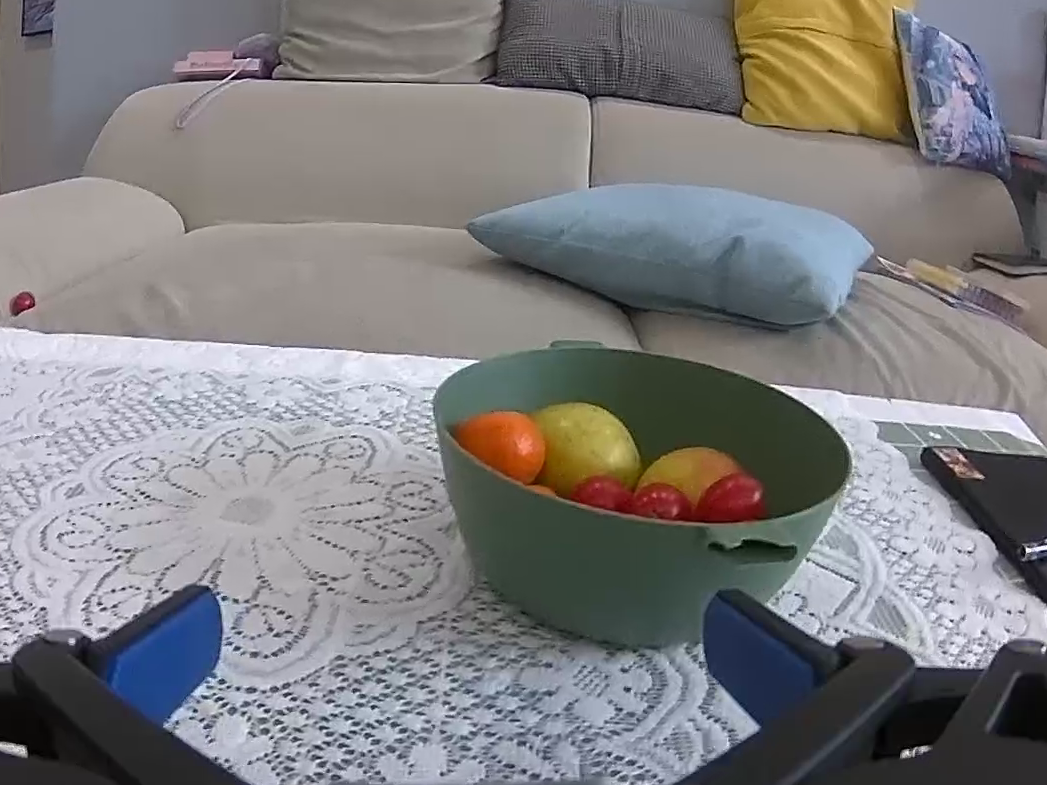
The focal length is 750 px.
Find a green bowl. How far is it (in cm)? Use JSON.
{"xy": [600, 574], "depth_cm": 27.2}
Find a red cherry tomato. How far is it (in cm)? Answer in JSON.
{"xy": [733, 498], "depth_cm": 30.9}
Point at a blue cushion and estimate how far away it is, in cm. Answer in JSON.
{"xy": [683, 249], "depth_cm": 78.9}
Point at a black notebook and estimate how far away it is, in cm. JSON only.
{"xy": [1022, 502], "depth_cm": 41.9}
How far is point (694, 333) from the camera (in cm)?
79.0
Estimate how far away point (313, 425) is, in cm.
50.6
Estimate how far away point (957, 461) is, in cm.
47.6
